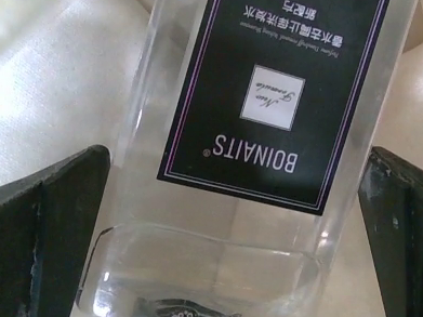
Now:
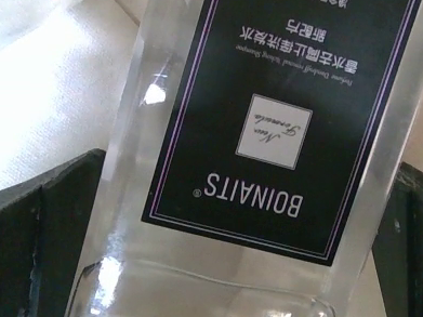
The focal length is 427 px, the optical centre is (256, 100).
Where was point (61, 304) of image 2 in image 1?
on the gripper
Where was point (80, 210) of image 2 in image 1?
on the gripper
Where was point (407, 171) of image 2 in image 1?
on the gripper
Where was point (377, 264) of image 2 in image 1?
on the gripper
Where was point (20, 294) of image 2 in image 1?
on the gripper
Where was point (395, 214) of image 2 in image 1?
on the gripper
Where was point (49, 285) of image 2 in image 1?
on the gripper
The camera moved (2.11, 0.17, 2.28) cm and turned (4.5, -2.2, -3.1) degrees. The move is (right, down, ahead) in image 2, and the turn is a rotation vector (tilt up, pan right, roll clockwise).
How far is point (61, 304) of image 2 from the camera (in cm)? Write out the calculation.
Match in image 1: it moves with the camera, so can't triangulate
Depth by eye ≈ 11.0 cm
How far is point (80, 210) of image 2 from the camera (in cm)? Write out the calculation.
Match in image 1: it moves with the camera, so can't triangulate
Depth by eye ≈ 12.2 cm
